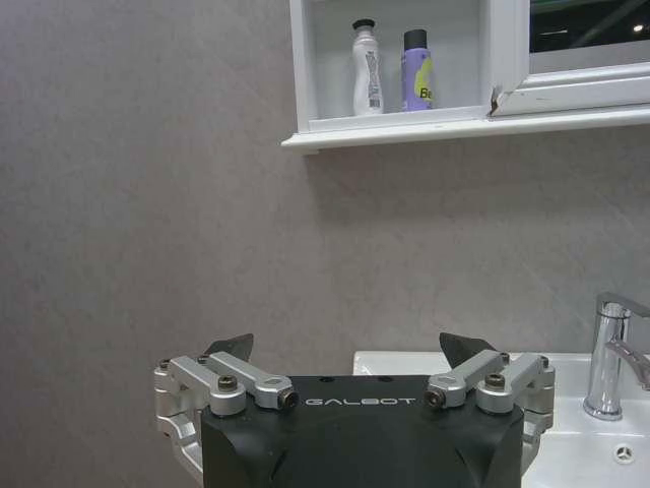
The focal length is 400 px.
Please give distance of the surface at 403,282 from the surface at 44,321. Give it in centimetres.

78.5 cm

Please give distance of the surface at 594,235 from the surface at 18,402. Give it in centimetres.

125.0 cm

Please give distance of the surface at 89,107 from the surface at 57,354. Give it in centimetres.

54.2 cm

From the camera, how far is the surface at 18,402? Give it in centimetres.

92.4 cm

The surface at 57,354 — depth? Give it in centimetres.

87.8 cm

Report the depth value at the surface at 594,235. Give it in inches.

24.9 in

